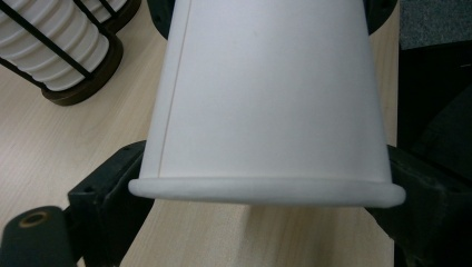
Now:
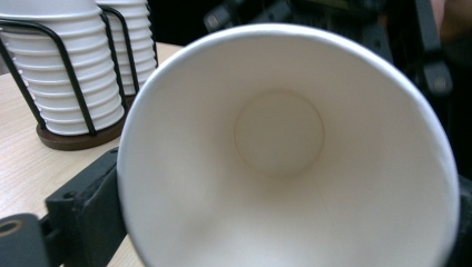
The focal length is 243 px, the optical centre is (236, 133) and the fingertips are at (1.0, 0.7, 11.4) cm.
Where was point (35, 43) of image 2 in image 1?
out of view
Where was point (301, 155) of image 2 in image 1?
out of view
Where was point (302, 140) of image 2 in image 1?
out of view
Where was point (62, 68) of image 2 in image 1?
[6, 16]
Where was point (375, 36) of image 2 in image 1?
out of view
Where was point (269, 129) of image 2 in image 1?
out of view
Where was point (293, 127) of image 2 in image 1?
out of view
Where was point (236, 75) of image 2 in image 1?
out of view
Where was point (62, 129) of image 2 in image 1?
[61, 84]
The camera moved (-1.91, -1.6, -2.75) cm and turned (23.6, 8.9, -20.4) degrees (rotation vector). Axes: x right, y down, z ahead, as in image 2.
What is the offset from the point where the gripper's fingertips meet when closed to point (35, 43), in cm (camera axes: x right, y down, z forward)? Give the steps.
In image 1: out of view, so can't triangulate
Depth ≈ 21.4 cm
Right of the camera ≈ -17.9 cm
Down from the camera ≈ -8.0 cm
Offset = (right, down, depth) - fingertips = (-17.9, -8.0, 21.4) - (1.0, 0.7, 11.4) = (-18.9, -8.7, 10.0) cm
Would closing now pinch that exact spot? no
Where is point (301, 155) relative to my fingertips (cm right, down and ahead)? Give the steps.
In image 1: out of view, so can't triangulate
Depth ≈ 11.9 cm
Right of the camera = (x - centre x) * depth / focal length = (301 - 236) * 11.9 / 243 = 3.2 cm
Down from the camera = (y - centre y) * depth / focal length = (155 - 133) * 11.9 / 243 = 1.1 cm
Offset = (right, down, depth) - fingertips = (3.2, 1.1, 11.9) - (1.0, 0.7, 11.4) = (2.2, 0.4, 0.5) cm
Would closing now pinch that exact spot? maybe
